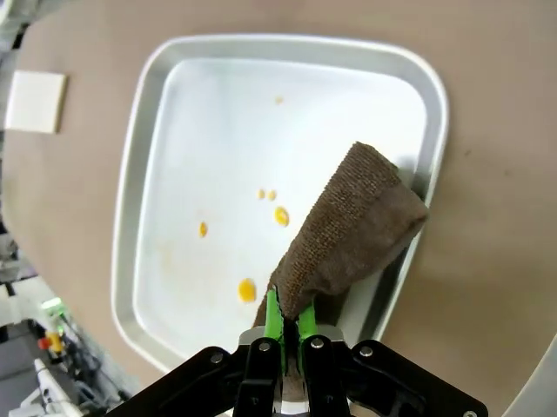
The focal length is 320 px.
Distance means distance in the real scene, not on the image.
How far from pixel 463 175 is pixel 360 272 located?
0.13 meters

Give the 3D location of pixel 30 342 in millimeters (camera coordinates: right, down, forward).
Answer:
(-2931, 1507, 2722)

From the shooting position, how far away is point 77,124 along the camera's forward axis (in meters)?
0.42

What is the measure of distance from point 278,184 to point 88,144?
32.4 centimetres

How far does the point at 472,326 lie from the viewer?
19.7 centimetres

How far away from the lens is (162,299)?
0.34 meters

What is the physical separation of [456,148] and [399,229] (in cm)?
12.7

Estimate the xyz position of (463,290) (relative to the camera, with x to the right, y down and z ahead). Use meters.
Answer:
(0.134, 0.055, 0.200)

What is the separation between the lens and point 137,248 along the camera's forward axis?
0.35 meters

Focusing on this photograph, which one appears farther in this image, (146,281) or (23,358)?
(23,358)

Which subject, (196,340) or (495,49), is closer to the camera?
(495,49)

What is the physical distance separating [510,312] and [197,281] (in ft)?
0.94

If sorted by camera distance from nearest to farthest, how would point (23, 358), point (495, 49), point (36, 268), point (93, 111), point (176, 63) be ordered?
point (495, 49)
point (176, 63)
point (93, 111)
point (36, 268)
point (23, 358)

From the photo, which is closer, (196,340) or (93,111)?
(196,340)

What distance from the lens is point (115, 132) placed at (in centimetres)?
36.8

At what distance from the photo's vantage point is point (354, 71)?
8.76 inches

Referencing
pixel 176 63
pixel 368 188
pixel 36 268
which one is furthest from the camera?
pixel 36 268

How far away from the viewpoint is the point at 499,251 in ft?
0.61

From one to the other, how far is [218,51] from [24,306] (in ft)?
2.81

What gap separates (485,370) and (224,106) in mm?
321

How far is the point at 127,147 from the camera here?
1.030 feet

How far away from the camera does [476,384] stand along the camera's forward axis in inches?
7.69

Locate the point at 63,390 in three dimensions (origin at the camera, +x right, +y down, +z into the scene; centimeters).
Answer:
(-72.5, 59.3, 78.4)
